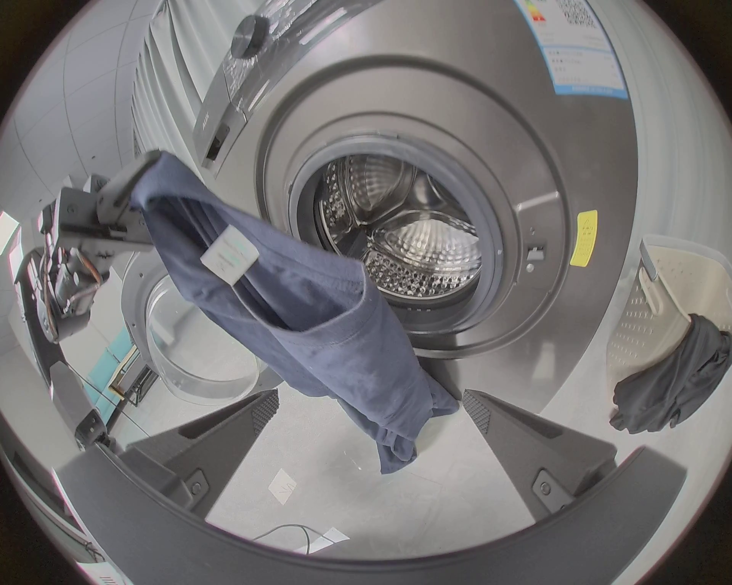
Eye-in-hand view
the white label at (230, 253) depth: 0.122 metres.
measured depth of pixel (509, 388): 0.316 metres.
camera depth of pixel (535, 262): 0.161 metres.
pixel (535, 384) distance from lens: 0.270 metres.
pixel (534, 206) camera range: 0.131 metres.
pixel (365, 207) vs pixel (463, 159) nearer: Pixel (463, 159).
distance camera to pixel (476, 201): 0.155 metres.
